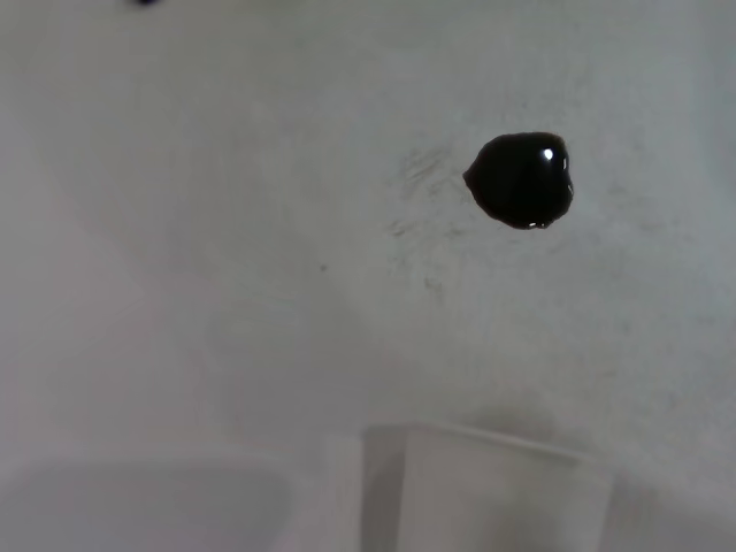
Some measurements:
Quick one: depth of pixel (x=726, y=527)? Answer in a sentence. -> The distance between the lens and pixel (x=726, y=527) is 0.267 metres.
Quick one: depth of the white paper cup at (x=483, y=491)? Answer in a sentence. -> The distance between the lens and the white paper cup at (x=483, y=491) is 0.271 metres.
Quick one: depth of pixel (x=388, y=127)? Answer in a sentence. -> The distance between the lens and pixel (x=388, y=127) is 0.324 metres.
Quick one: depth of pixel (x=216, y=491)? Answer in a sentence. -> The distance between the lens and pixel (x=216, y=491) is 0.272 metres.
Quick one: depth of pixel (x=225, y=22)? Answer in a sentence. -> The distance between the lens and pixel (x=225, y=22) is 0.343 metres.
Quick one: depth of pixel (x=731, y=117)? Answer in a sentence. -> The distance between the lens and pixel (x=731, y=117) is 0.321 metres.
